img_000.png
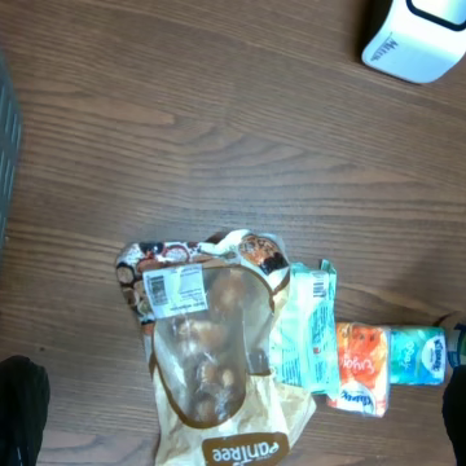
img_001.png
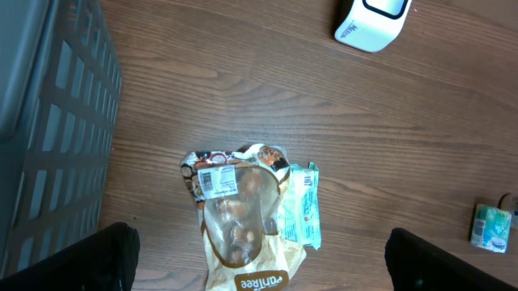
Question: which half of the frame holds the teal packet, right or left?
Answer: right

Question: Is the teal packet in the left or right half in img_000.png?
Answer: right

